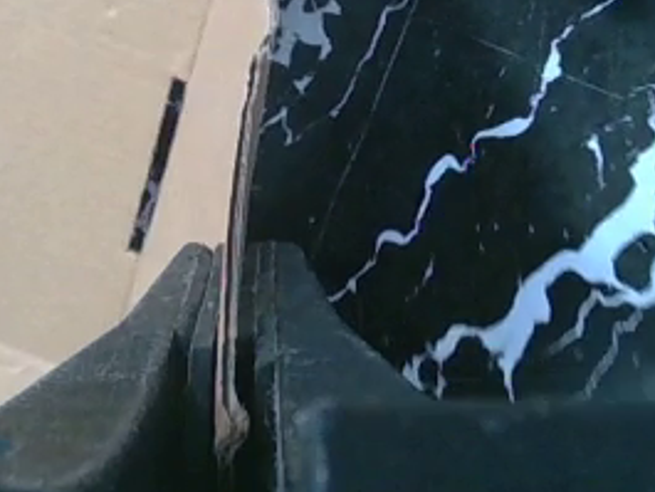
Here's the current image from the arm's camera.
(1) what depth is the spot at pixel 302,263 at
Round it.
Solution: ~5 inches.
(2) Along the viewing direction, how far away is the spot at pixel 327,226? Round it.
Solution: ~10 inches.
(3) what depth is the spot at pixel 364,199 at
Round it.
Solution: ~10 inches.
(4) Give me the depth of the spot at pixel 310,253. Round it.
Solution: ~10 inches.
